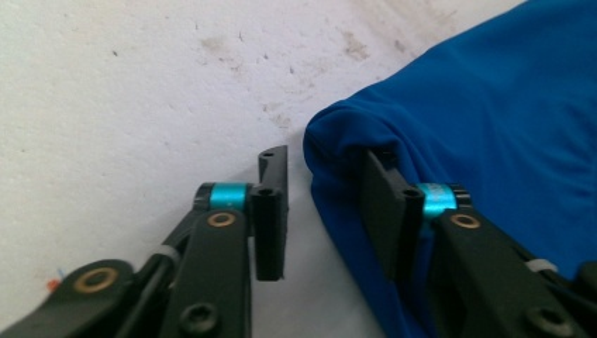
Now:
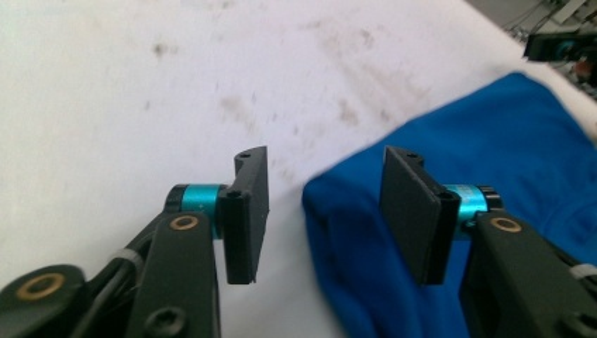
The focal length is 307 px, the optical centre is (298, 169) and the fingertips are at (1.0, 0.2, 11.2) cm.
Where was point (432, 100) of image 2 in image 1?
[458, 24]
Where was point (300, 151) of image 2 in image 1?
[297, 92]
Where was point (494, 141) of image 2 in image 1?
[537, 66]
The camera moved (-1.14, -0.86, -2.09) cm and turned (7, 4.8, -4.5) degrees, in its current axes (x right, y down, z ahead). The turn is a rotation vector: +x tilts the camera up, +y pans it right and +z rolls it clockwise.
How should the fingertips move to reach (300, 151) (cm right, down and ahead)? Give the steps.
In image 1: (297, 92)
Lens distortion: small
Without the rotation = (297, 92) rotated by (-7, -4.8, 4.5) degrees = (276, 130)
Disparity in x = 276 - 300 = -24 px
Pixels from centre = 276 - 298 = -22 px
Depth = (focal length * move right - pixels from centre * move ahead) / disparity = (307 * (-1.14) - (-22) * (-2.09)) / (-24) = (-349.98 - 45.98) / (-24) = -395.96 / (-24) = 16.5 cm
Right of the camera = (x - centre x) * depth / focal length = (300 - 298) * 16.5 / 307 = 0.1 cm
Down from the camera = (y - centre y) * depth / focal length = (151 - 169) * 16.5 / 307 = -1.0 cm
Offset = (right, down, depth) - fingertips = (0.1, -1.0, 16.5) - (1.0, 0.2, 11.2) = (-0.9, -1.2, 5.3) cm
Between the fingers? no
